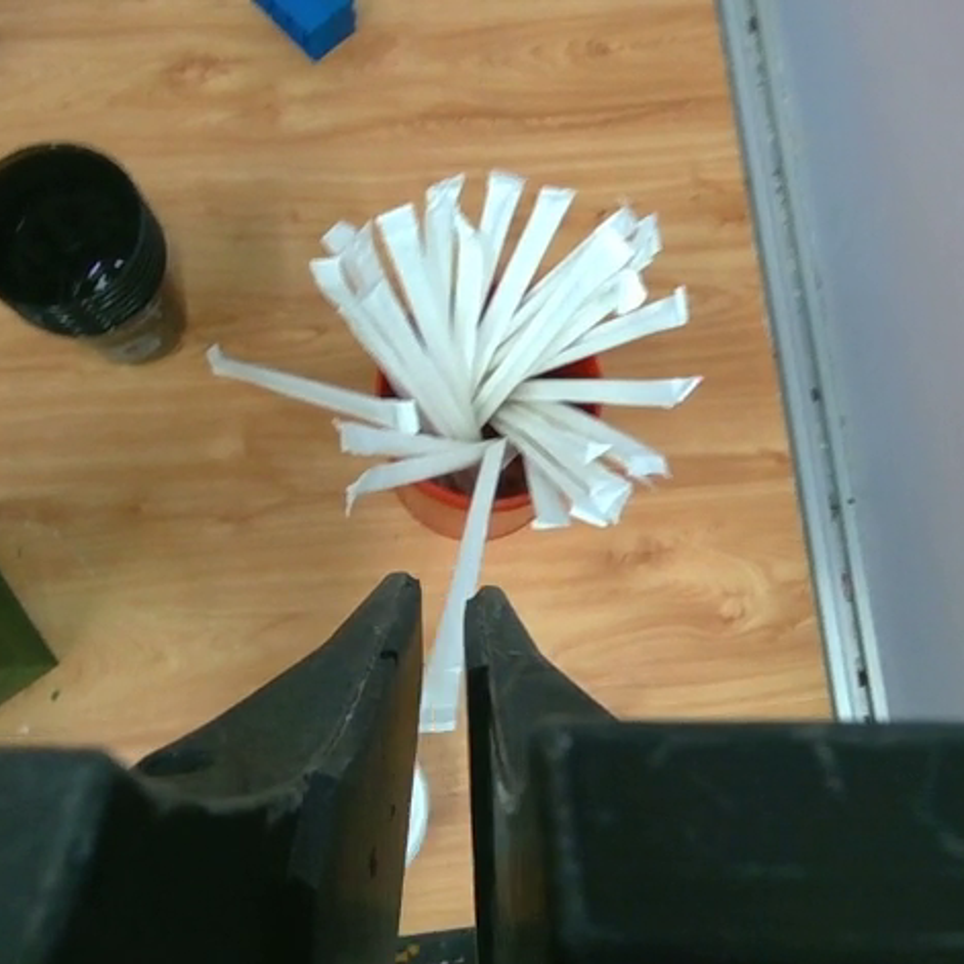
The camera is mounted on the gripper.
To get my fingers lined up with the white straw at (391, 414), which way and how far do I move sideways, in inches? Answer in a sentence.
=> The off-center distance of the white straw at (391, 414) from the gripper centerline is 1.2 in left.
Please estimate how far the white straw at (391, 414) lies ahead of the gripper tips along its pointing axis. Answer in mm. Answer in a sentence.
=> In the gripper's forward direction, the gap from the tips to the white straw at (391, 414) measures 178 mm.
